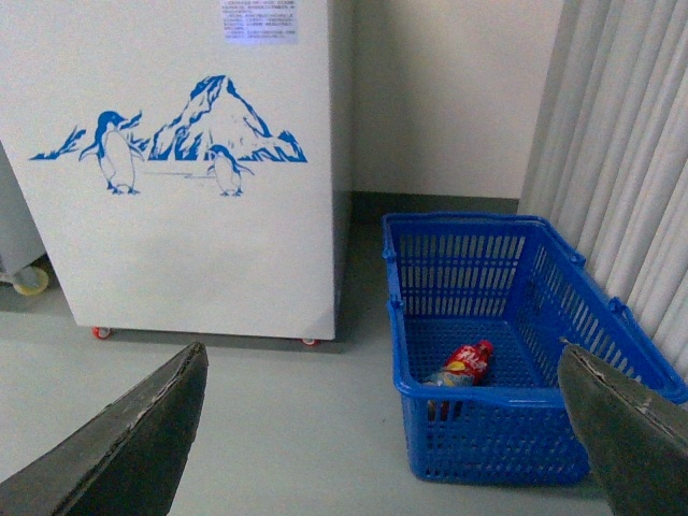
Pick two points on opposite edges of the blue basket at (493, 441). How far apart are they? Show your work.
Actual span ≈ 32.9 cm
Opposite edges: (392, 354), (650, 338)
Span in the image = sqrt((650 - 392)^2 + (354 - 338)^2) = 258 px
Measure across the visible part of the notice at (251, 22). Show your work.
Actual span ≈ 9.6 cm
Opposite edges: (223, 22), (297, 22)
Span in the image = 297 - 223 = 74 px
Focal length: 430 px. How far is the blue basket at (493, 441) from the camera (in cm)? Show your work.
Distance from the camera = focal length * actual span / span in the image = 430 * 32.9 / 258 = 54.8 cm
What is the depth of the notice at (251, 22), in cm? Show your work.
Distance from the camera = focal length * actual span / span in the image = 430 * 9.6 / 74 = 55.8 cm
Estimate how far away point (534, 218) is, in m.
0.833
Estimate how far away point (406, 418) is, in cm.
60.2
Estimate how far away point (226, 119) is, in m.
0.621
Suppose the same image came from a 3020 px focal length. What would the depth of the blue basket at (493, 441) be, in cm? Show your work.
Distance from the camera = focal length * actual span / span in the image = 3020 * 32.9 / 258 = 385.1 cm
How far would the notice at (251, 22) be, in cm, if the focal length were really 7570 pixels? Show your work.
Distance from the camera = focal length * actual span / span in the image = 7570 * 9.6 / 74 = 982.1 cm
